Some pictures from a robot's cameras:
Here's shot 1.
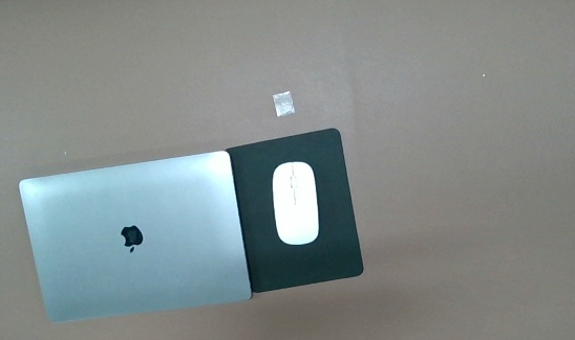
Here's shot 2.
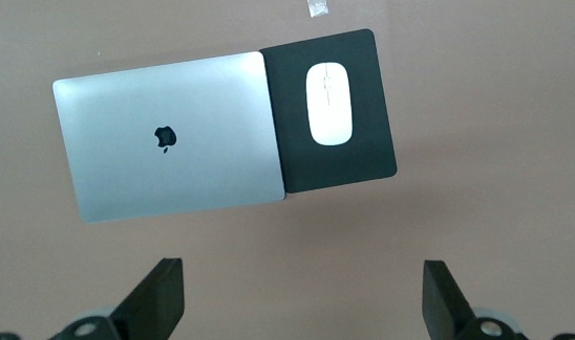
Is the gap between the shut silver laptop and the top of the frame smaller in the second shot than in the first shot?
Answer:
yes
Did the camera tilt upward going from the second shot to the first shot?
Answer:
yes
